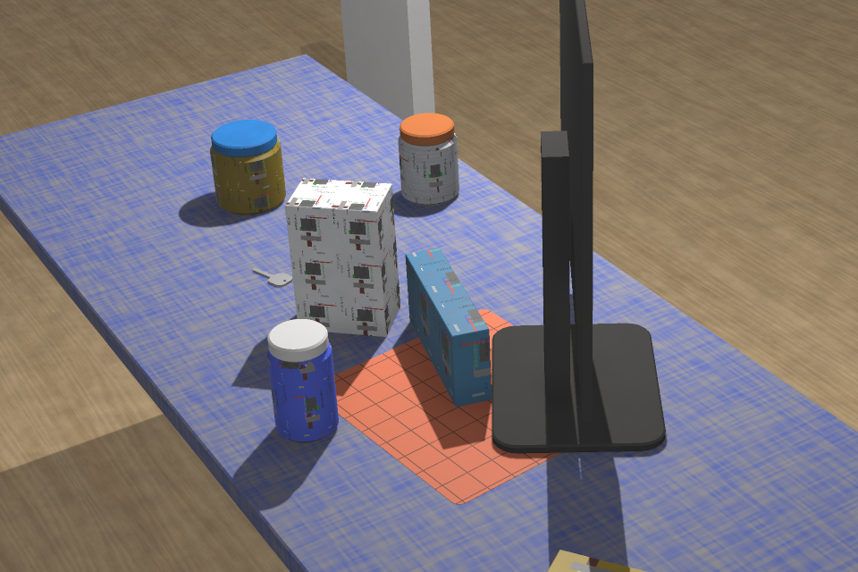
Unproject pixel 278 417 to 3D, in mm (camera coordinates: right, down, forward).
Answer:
(-149, 130, 1567)

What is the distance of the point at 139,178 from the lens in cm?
209.8

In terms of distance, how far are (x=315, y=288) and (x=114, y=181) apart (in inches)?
19.40

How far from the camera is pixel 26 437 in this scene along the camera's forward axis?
10.106 feet

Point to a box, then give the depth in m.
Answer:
(449,327), 1.582 m

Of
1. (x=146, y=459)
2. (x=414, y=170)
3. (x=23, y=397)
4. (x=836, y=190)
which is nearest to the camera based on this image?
(x=414, y=170)

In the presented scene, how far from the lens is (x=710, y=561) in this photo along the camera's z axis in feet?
4.57

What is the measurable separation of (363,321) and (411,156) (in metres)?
0.30

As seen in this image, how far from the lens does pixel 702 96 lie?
427.8 cm

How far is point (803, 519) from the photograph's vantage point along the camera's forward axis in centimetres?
143.6

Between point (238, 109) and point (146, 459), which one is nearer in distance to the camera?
point (238, 109)

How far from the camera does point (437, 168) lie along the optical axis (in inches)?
77.09

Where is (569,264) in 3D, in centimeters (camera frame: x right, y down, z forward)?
(13.5, -2.0, 152.3)

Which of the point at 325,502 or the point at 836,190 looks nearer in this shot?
the point at 325,502

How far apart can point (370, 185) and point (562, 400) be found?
1.042 ft

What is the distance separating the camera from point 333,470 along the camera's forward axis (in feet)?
5.03

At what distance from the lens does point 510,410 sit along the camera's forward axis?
1.59m

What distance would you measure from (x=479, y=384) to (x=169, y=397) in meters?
0.33
